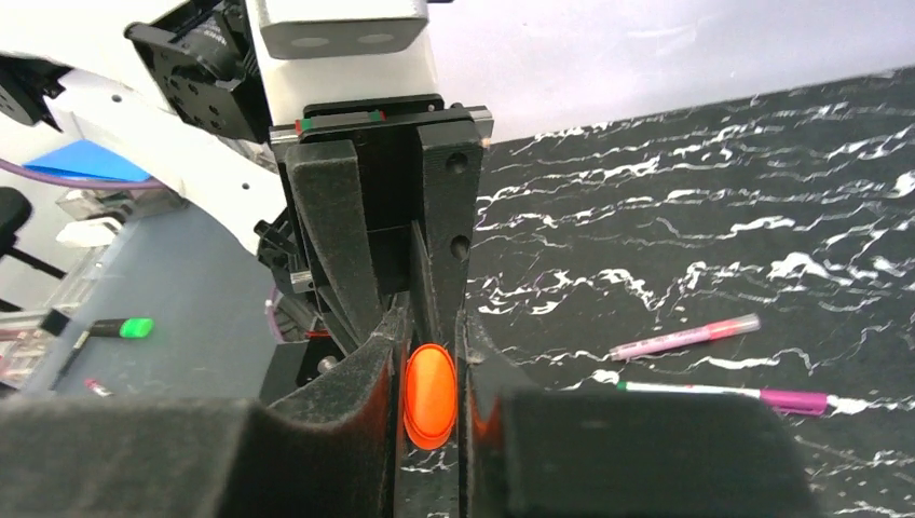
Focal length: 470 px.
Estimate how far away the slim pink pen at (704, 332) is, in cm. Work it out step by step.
True size ≈ 12.2 cm
Edges: (610, 354), (758, 321)
Size in pixels = √((758 - 610)² + (354 - 321)²) = 152 px
Depth = focal length × true size / size in pixels = 470 × 12.2 / 152 = 37.7 cm
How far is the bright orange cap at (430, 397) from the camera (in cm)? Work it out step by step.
True size ≈ 2.9 cm
Edges: (428, 449), (433, 345)
Size in pixels = √((433 - 428)² + (449 - 345)²) = 104 px
Depth = focal length × true size / size in pixels = 470 × 2.9 / 104 = 13.1 cm
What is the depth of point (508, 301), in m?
0.47
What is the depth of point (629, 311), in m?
0.42
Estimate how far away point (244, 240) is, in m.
0.40
